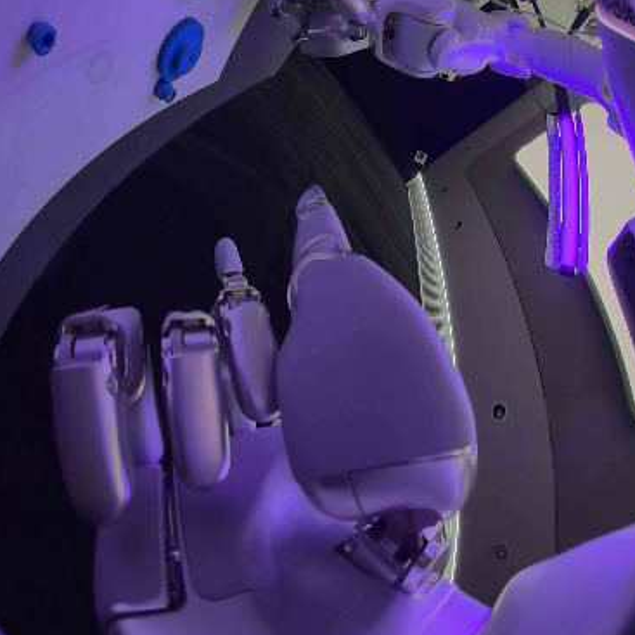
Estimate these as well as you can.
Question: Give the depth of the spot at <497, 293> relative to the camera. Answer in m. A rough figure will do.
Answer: 1.6

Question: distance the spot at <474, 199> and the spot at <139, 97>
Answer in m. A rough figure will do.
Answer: 2.9

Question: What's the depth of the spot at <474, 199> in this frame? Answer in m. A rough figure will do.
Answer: 2.2

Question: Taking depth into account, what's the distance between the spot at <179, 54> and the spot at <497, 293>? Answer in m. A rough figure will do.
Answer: 2.2

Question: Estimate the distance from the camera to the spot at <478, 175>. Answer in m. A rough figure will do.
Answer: 2.2

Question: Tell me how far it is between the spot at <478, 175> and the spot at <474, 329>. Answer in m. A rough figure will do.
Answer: 1.6

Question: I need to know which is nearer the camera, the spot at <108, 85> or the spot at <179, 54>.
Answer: spot at <108, 85>

